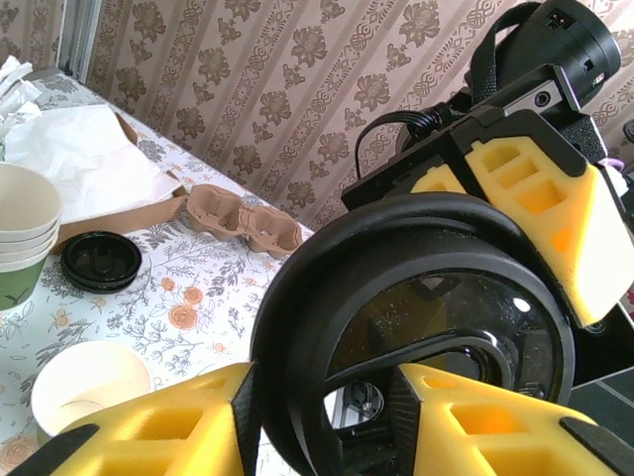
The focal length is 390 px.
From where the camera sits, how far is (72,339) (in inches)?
17.28

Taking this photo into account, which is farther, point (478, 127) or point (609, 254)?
point (478, 127)

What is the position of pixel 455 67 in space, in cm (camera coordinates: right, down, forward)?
(23.5, -29.8, 66.9)

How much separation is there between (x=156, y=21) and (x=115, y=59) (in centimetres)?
13.1

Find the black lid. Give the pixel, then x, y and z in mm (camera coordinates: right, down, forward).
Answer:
[436,317], at (27, 18, 89)

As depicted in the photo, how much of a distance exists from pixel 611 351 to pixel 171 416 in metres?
0.174

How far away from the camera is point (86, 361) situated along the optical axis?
1.135 ft

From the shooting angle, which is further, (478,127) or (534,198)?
(478,127)

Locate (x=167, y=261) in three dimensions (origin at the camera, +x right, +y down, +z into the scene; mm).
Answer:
(-231, 34, 582)

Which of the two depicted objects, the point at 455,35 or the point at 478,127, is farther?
the point at 455,35

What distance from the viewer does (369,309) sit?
0.087 m

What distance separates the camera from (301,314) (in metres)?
0.088

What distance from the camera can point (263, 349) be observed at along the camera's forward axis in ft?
0.297

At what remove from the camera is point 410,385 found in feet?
0.253

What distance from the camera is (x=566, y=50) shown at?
0.193 m

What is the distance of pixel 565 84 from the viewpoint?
14.8 centimetres

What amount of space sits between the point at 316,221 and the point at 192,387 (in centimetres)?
83.1

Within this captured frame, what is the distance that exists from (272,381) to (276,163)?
777 mm
